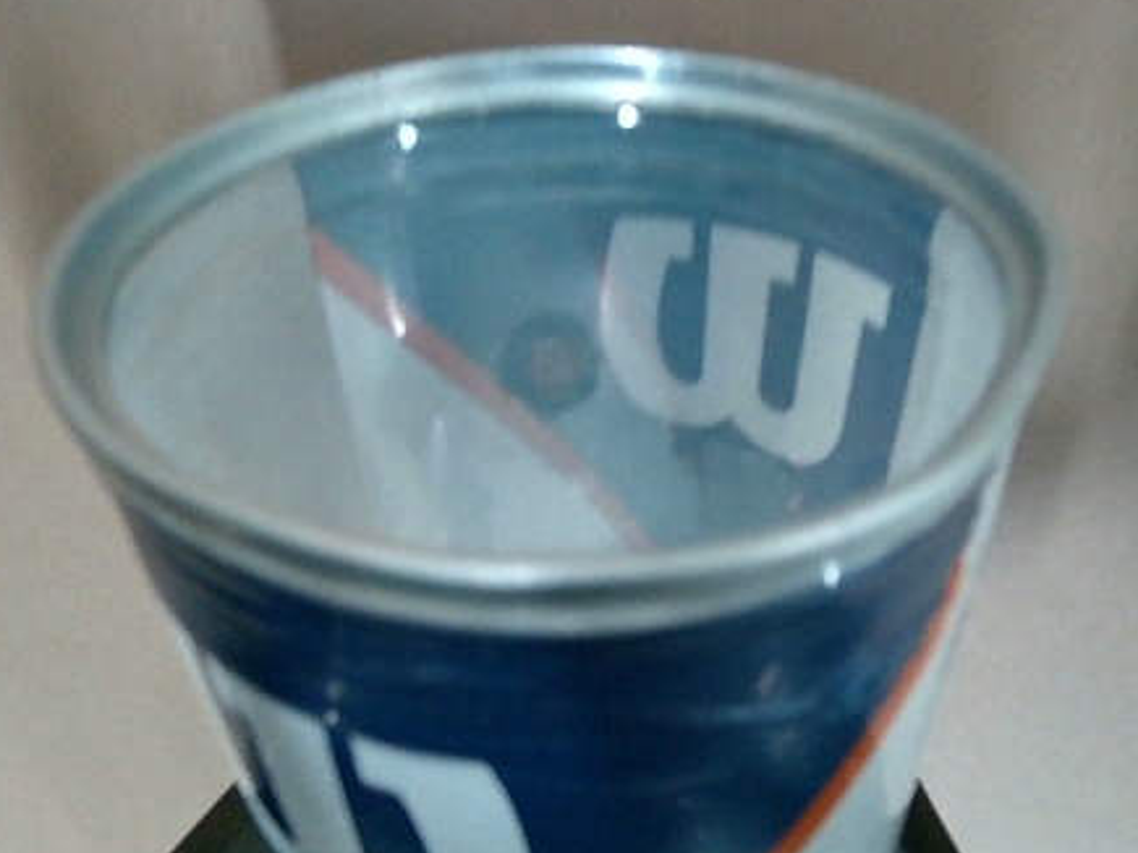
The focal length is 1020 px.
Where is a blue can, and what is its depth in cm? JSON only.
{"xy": [545, 409], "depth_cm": 13.2}
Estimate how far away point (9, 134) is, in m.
0.115
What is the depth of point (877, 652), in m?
0.123
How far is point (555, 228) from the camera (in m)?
0.118
